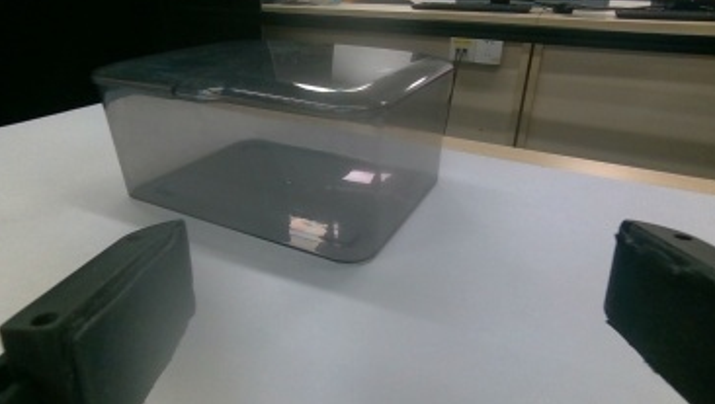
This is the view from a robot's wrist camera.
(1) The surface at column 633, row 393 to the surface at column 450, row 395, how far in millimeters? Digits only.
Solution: 82
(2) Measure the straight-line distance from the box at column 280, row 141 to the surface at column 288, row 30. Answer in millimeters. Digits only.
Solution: 1568
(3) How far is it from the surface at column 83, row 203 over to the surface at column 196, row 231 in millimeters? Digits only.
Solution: 110
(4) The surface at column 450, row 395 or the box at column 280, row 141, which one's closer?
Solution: surface at column 450, row 395
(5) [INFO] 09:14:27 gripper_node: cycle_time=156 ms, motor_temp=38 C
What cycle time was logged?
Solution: 156 ms
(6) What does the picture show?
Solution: A transparent, grey-tinted plastic box with a lid sits on a white table, with two dark gripper fingers in the foreground and a wooden counter behind.
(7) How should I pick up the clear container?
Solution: Support it from underneath or grip the sides of its base, since the lid may come off if you lift by it.
